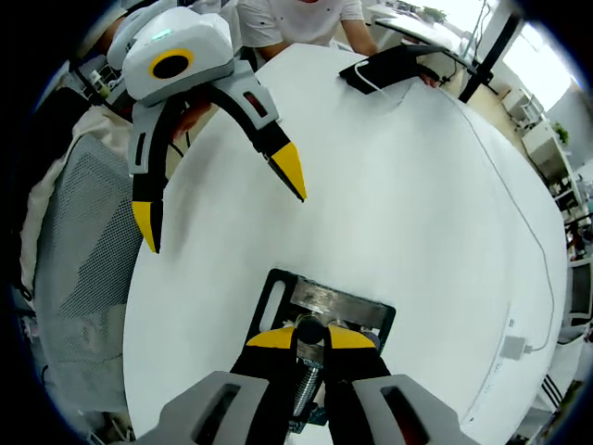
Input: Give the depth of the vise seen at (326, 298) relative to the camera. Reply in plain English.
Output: Estimated at 147 millimetres.
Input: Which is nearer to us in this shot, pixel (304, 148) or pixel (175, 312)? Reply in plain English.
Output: Pixel (175, 312), I think.
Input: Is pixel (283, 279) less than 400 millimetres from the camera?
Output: yes
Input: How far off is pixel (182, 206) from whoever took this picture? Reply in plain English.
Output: Depth: 208 millimetres.
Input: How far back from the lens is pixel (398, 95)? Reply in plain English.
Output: Its depth is about 270 millimetres.
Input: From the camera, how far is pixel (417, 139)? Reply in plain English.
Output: Estimated at 243 millimetres.
